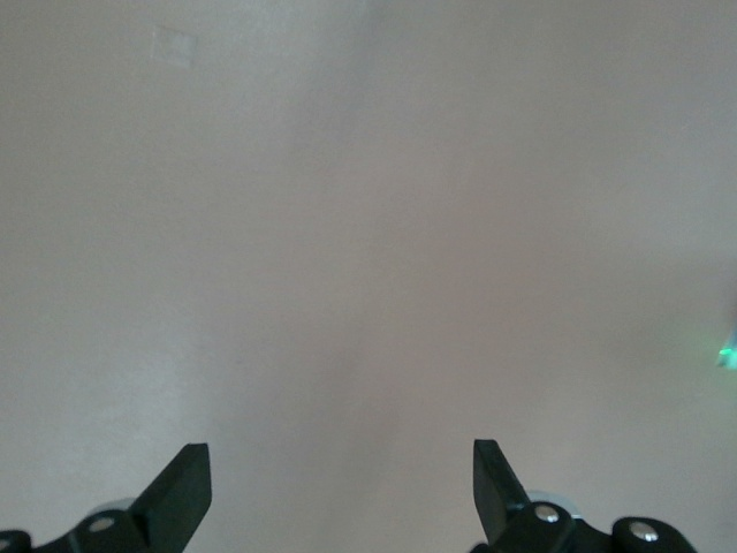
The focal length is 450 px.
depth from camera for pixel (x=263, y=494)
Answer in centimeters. approx. 41.4 cm
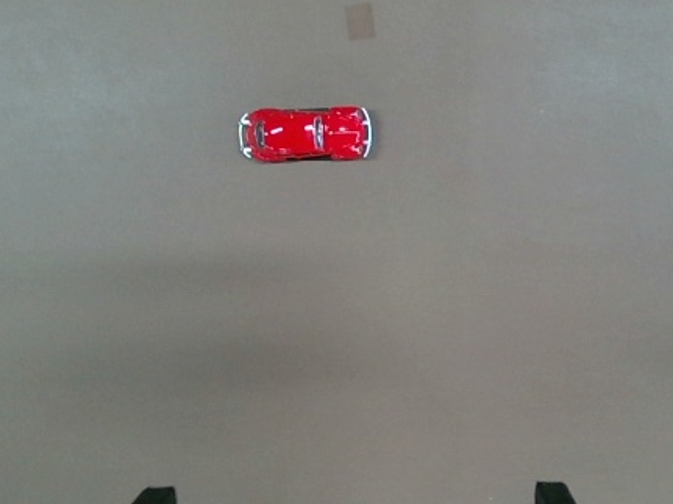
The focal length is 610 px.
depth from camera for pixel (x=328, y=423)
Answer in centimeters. approx. 60.0 cm
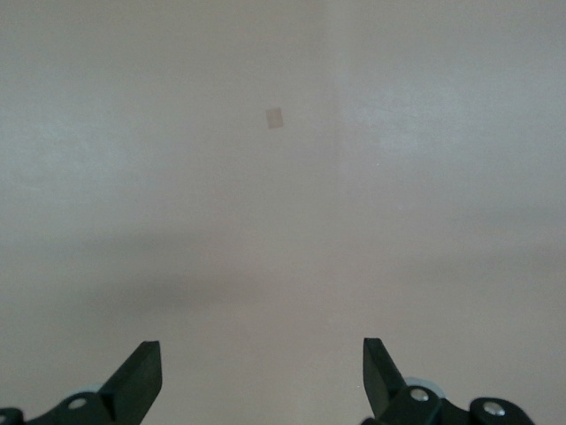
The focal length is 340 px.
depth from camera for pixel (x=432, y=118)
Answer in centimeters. approx. 53.2 cm
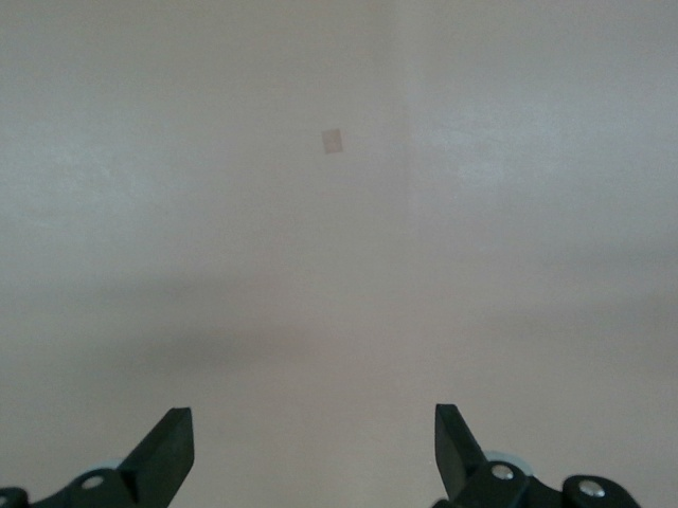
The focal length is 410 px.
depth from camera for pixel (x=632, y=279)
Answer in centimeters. approx. 55.9 cm
